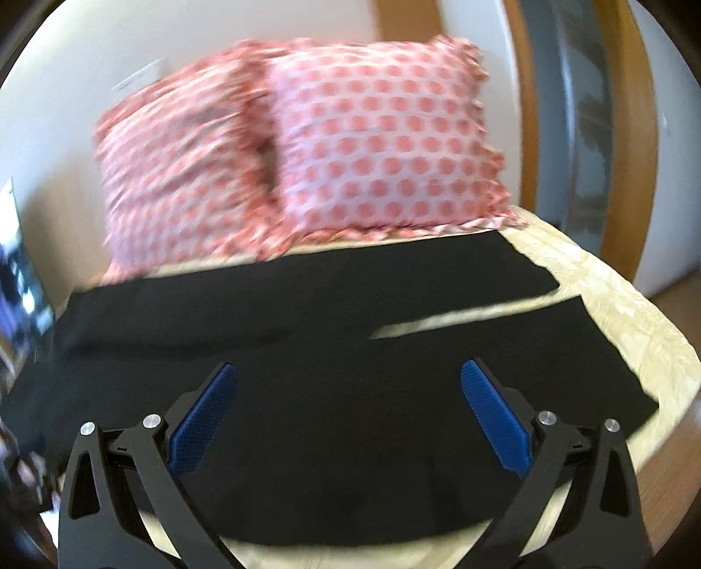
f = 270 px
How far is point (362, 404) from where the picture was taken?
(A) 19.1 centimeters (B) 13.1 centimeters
(A) 19.1 centimeters
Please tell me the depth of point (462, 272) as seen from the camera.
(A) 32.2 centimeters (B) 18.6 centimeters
(A) 32.2 centimeters
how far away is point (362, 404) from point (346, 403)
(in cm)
1.3 centimeters
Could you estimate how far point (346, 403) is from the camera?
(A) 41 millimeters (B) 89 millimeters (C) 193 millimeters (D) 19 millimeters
(C) 193 millimeters
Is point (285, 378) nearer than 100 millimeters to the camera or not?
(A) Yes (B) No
(B) No
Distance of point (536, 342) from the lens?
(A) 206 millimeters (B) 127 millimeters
(A) 206 millimeters
